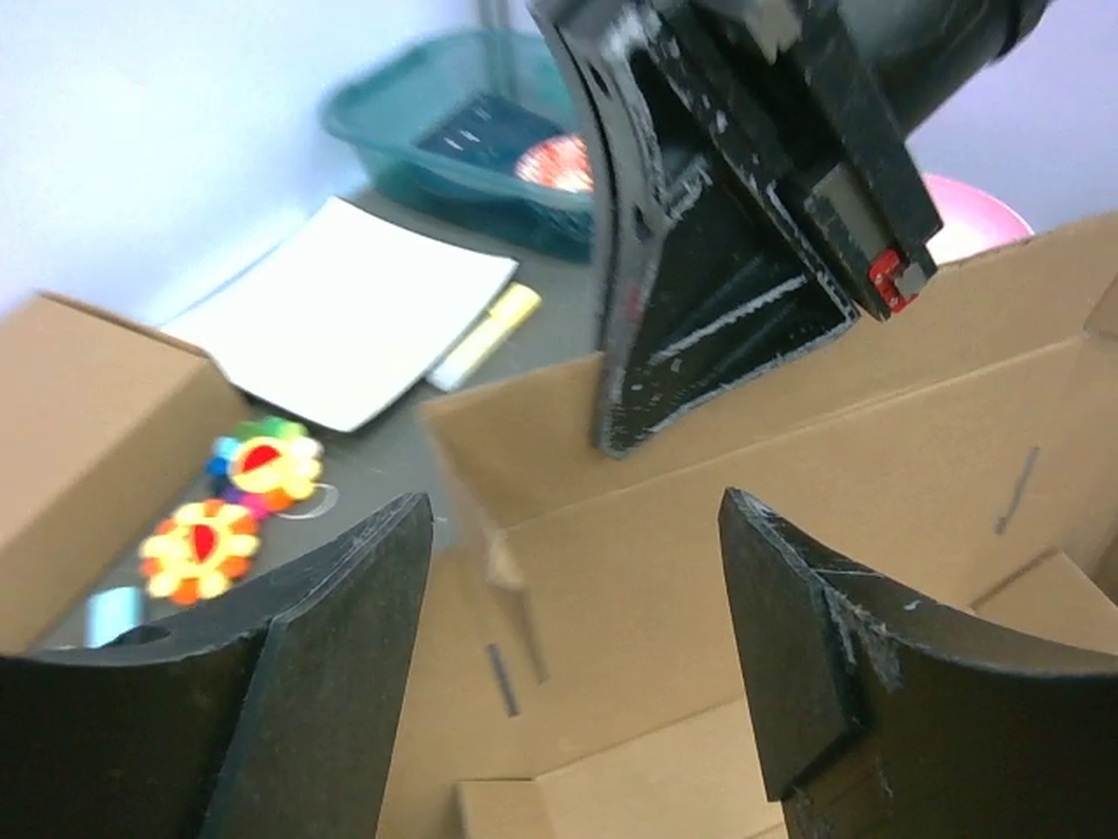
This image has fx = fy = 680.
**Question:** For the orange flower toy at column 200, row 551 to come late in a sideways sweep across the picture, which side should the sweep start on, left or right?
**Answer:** right

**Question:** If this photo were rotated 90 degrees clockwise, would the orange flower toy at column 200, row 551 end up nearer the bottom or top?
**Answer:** top

